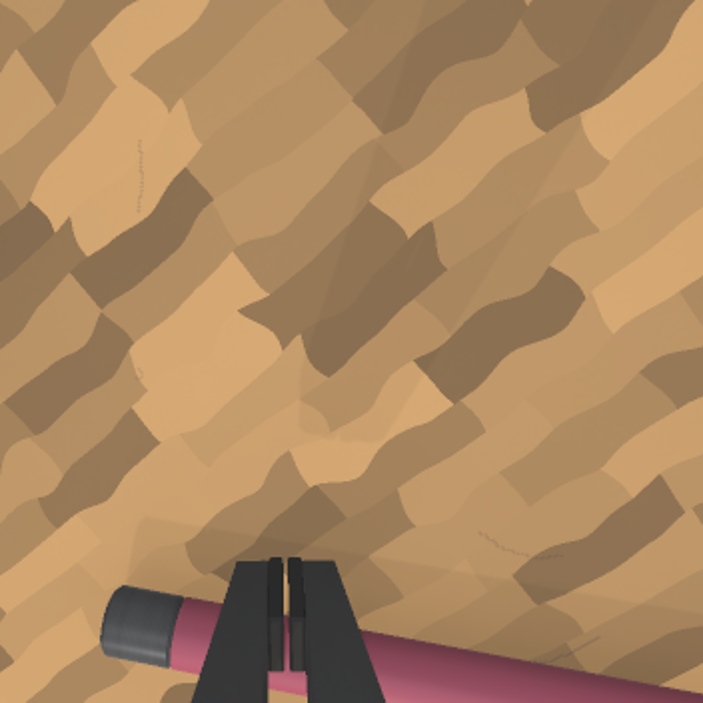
Prompt: Find the offset of the marker from the fingertip point, expressed in the gripper frame.
A: right 4cm, up 2cm, back 0cm
B: left 4cm, up 2cm, back 0cm
C: left 4cm, down 2cm, back 0cm
D: right 4cm, down 2cm, back 0cm
Response: D: right 4cm, down 2cm, back 0cm

Prompt: Do you know how far the fingertips are from the point at (396, 586)?
A: 5cm
B: 3cm
Response: B: 3cm

Prompt: What lateral offset separates the point at (678, 632) from the gripper's fingertips?
A: left 8cm
B: right 8cm
Response: B: right 8cm

Prompt: pointing line of jaws within 2.8cm of the point at (66, 664)
A: No
B: Yes
Response: A: No

Prompt: What is the projected distance from the fingertips to the point at (66, 664) along the approach direction (centimetres)?
Response: 2cm

